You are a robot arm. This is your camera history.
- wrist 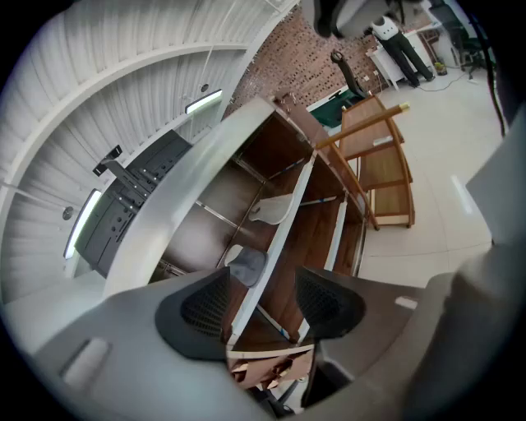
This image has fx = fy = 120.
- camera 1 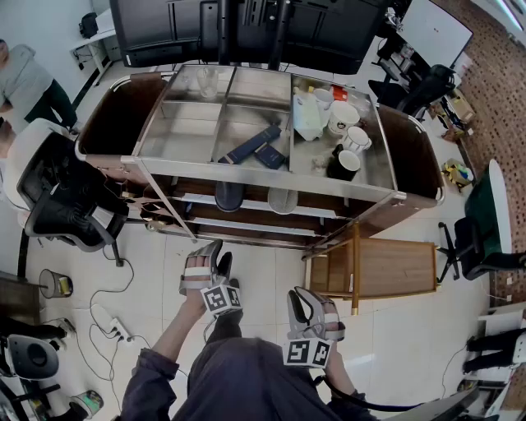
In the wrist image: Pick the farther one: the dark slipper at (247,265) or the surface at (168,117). the surface at (168,117)
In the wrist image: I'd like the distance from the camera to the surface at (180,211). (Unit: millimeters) about 210 millimeters
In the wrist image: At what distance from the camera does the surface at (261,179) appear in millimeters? about 812 millimeters
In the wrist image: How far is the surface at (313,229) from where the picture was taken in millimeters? about 649 millimeters
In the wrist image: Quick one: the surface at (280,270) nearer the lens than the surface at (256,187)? yep
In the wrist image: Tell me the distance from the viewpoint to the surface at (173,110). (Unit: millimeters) about 1852 millimeters
